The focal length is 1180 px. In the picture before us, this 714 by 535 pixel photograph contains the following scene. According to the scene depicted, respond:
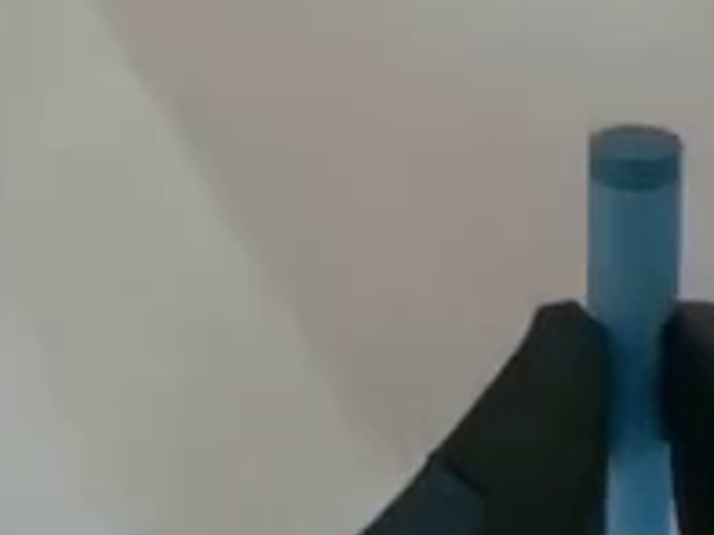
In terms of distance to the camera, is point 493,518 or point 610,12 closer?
point 493,518

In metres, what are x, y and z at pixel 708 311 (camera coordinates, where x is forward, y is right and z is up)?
(0.105, 0.032, -0.004)

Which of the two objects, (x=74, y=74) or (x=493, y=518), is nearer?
(x=493, y=518)

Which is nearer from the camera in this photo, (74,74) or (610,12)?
(610,12)

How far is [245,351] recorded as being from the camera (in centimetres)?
22.2

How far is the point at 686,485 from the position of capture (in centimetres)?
9.5

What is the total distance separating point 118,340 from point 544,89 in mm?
94

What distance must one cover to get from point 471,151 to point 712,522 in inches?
4.67

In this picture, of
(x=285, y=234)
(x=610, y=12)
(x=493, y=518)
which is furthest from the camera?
(x=285, y=234)

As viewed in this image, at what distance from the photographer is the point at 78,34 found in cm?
22.1

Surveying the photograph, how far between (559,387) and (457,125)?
0.391ft

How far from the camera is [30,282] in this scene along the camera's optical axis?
23.5 centimetres

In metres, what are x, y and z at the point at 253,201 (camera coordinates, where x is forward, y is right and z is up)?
(0.216, -0.017, 0.012)

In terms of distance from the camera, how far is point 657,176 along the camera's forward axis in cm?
9.5

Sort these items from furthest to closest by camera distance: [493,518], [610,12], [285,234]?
[285,234] > [610,12] > [493,518]

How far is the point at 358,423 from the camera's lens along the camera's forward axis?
21.8 cm

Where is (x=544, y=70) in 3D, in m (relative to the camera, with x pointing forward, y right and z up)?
(0.193, 0.032, 0.033)

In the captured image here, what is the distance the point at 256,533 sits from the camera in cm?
22.9

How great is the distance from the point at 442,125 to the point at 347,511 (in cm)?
7.3

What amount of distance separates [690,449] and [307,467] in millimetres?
136

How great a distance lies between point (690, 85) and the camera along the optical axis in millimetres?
185

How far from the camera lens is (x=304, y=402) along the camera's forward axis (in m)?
0.22

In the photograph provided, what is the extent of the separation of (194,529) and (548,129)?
0.10m
